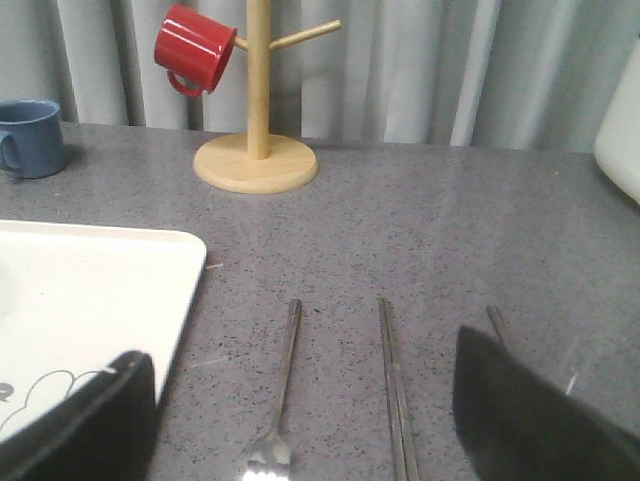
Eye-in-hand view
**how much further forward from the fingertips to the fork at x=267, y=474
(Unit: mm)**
Counting only the direction the gripper points, the fork at x=267, y=474 is ahead of the jaw tips by 135 millimeters.

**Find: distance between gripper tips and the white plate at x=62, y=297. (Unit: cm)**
The gap from the gripper tips to the white plate at x=62, y=297 is around 34.9 centimeters.

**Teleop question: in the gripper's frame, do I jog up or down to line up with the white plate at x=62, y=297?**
For pointing at the white plate at x=62, y=297, the required vertical shift in the gripper frame is down.

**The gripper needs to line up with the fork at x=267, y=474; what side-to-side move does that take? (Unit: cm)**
To line the gripper up with the fork at x=267, y=474, it needs to move 2.2 centimeters to the left.

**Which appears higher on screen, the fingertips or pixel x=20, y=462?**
The fingertips are higher in the shot.

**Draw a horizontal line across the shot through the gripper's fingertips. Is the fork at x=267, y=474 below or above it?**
The fork at x=267, y=474 appears below the gripper's fingertips in the shot.

